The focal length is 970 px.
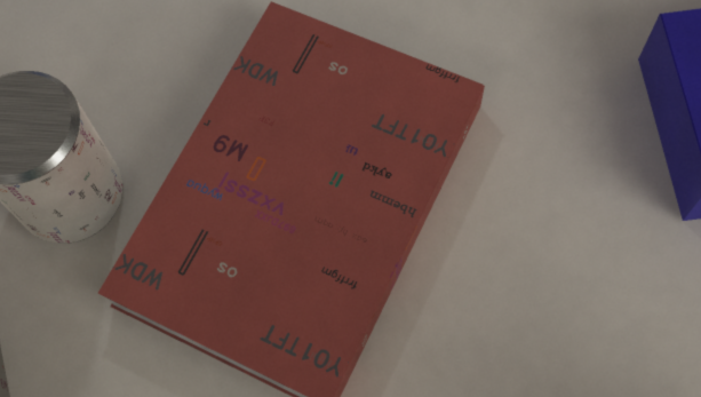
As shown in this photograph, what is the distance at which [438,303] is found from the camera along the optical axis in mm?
623

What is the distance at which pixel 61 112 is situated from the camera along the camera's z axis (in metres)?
0.559

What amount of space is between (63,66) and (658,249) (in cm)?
43.1

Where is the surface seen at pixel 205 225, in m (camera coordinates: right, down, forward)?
(-0.092, 0.017, 0.615)

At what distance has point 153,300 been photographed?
0.597m

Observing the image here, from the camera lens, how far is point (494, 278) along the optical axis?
0.628m

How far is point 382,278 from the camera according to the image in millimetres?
598

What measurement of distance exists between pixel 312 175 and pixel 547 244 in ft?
0.520

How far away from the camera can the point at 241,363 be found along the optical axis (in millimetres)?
581

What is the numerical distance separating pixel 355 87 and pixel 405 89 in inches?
1.32

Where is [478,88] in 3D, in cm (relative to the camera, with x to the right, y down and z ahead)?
(8.5, -7.3, 64.5)

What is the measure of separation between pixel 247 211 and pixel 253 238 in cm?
1.9

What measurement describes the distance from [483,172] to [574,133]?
0.226ft

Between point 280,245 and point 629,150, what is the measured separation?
0.244 metres

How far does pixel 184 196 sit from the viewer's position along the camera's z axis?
2.044ft

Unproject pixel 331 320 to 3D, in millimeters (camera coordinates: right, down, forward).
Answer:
(-12, 74, 589)

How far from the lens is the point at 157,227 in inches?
24.23

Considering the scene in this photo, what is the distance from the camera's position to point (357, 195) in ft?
2.032
